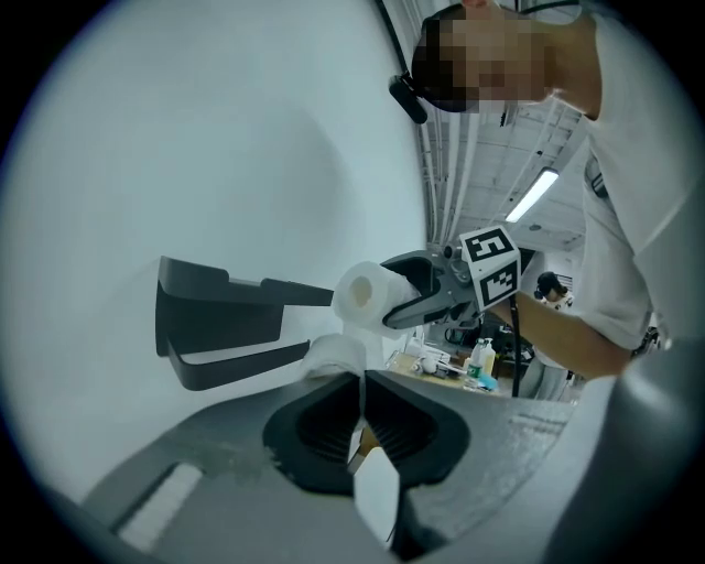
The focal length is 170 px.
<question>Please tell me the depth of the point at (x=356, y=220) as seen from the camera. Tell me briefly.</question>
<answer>About 43.2 cm from the camera.</answer>
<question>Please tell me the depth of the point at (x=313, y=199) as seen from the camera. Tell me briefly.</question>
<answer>About 27.4 cm from the camera.</answer>
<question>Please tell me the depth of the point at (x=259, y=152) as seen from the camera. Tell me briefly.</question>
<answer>About 16.4 cm from the camera.</answer>
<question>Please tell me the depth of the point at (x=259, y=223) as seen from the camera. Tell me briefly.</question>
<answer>About 19.4 cm from the camera.</answer>
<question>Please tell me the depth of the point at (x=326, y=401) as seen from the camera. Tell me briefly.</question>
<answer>About 6.7 cm from the camera.</answer>
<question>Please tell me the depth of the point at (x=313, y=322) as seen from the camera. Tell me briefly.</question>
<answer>About 33.3 cm from the camera.</answer>
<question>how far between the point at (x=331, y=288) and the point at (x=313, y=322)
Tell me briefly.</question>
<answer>About 8.6 cm apart.</answer>
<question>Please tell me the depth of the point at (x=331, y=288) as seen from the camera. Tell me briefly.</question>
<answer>Estimated at 37.2 cm.</answer>
